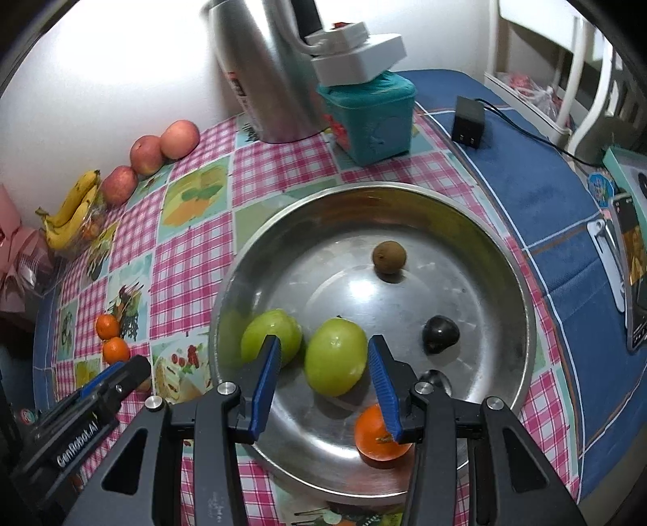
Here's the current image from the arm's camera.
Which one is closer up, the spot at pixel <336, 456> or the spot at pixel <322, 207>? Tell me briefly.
The spot at pixel <336, 456>, by the look of it.
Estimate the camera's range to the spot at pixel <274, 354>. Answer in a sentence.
It's about 0.104 m away.
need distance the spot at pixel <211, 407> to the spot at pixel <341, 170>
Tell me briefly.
Estimated: 0.241 m.
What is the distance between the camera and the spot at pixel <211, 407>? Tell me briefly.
Roughly 0.065 m from the viewpoint.
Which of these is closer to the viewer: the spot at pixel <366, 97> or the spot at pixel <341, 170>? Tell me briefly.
The spot at pixel <366, 97>.
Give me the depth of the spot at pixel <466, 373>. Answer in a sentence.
The camera is 0.146 m from the spot at pixel <466, 373>.
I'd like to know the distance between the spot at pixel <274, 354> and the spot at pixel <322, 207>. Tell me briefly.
approx 0.130 m
